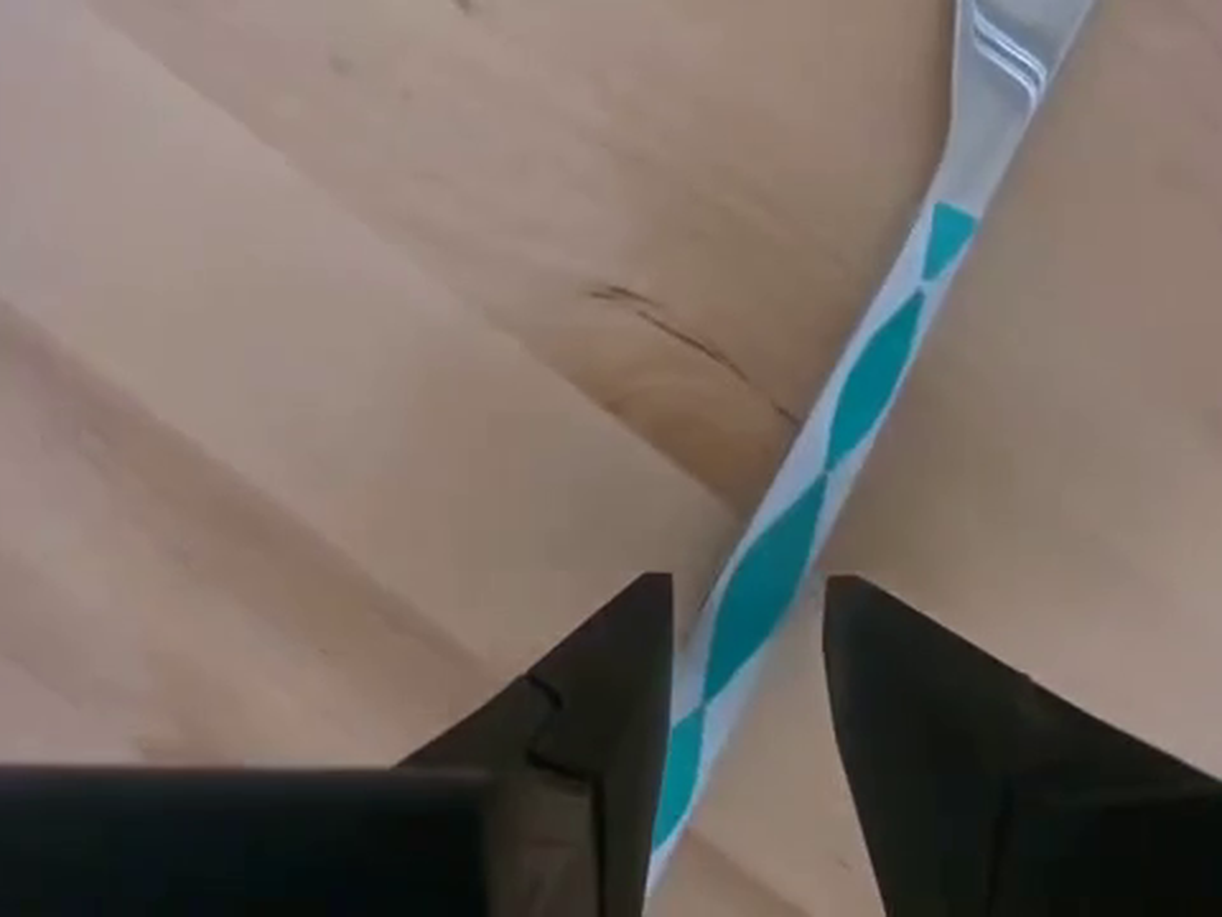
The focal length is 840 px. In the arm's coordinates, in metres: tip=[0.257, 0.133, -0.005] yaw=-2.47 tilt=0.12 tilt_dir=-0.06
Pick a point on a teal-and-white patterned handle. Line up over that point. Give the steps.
Teal-and-white patterned handle: pixel (821, 469)
Going straight down, the gripper lands at: (768, 584)
Gap right in the picture ~ 0.006 m
Gap up in the picture ~ 0.017 m
Picture right, in the arm's axes = (cos(yaw), sin(yaw)) = (cos(-2.47), sin(-2.47)) = (-0.783, -0.622)
Picture up, in the arm's axes = (-sin(yaw), cos(yaw)) = (0.622, -0.783)
Move = gap right * picture right + gap up * picture up = 0.006 * (-0.783, -0.622) + 0.017 * (0.622, -0.783) = (0.006, -0.017) m
New position = tip + move = (0.257, 0.133) + (0.006, -0.017) = (0.263, 0.116) m
Distance to move = sqrt(0.006**2 + (-0.017)**2) = 0.018 m
Lined up to begin with (within 0.02 m)? 0.018 < 0.02, so yes
